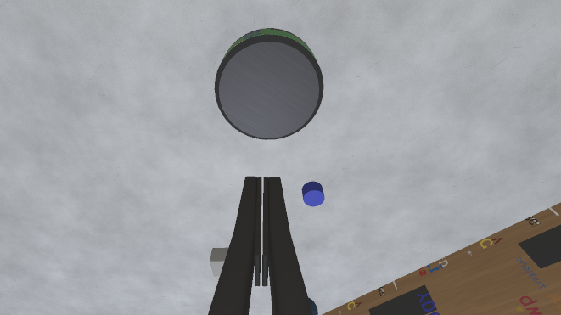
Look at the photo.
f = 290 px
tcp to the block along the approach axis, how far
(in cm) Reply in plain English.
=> The along-axis distance from the fingertips to the block works out to 13.6cm.
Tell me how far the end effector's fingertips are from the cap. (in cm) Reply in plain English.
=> Distance from the claw tips to the cap is estimated at 18.6cm.
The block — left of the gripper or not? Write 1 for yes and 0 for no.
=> 1
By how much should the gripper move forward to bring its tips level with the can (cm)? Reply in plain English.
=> The remaining forward travel before the fingers are even with the can is 11.7cm.
